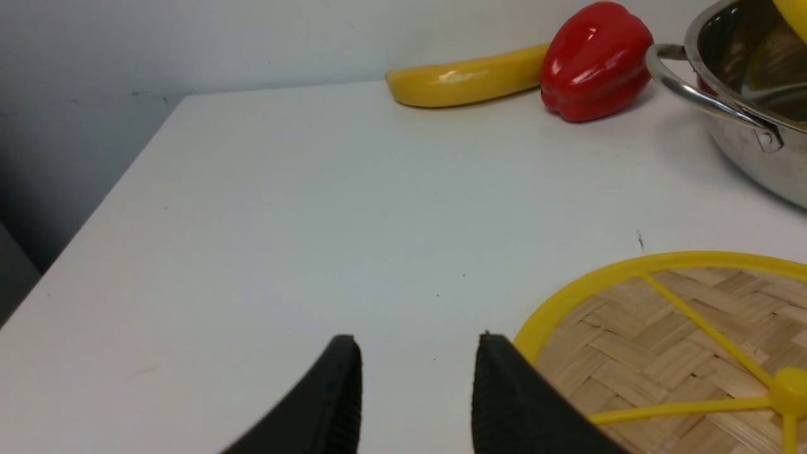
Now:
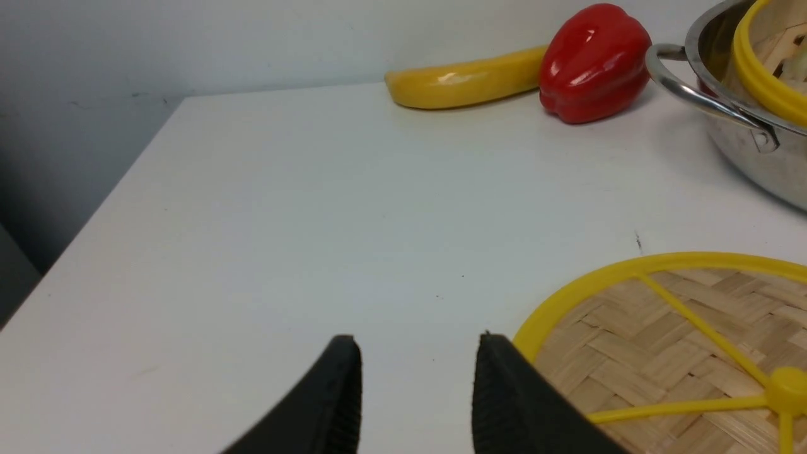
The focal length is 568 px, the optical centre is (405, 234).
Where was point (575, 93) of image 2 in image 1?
[576, 91]
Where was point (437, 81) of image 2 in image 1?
[438, 79]
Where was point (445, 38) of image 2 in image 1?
[446, 36]
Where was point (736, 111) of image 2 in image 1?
[739, 110]
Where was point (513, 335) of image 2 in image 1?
[514, 336]
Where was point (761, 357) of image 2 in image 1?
[765, 357]
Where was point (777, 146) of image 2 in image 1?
[781, 146]
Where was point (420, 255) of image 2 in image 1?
[420, 255]
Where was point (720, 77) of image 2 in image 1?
[721, 76]
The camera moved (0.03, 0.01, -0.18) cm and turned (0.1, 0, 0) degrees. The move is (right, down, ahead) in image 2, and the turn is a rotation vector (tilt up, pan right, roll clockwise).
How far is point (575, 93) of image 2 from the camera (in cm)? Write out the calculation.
Match in image 1: (576, 91)
Lens distortion: small
Without the rotation = (576, 91) rotated by (-0.1, 0, 0) degrees = (576, 92)
Parallax in x = 576 - 575 = 1 px, too small to triangulate
Depth by eye ~ 42.4 cm
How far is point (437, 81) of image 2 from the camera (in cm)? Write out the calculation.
Match in image 1: (438, 79)
Lens distortion: small
Without the rotation = (438, 79) rotated by (-0.1, 0, 0) degrees = (438, 80)
Parallax in x = 438 - 437 = 1 px, too small to triangulate
Depth by eye ~ 47.3 cm
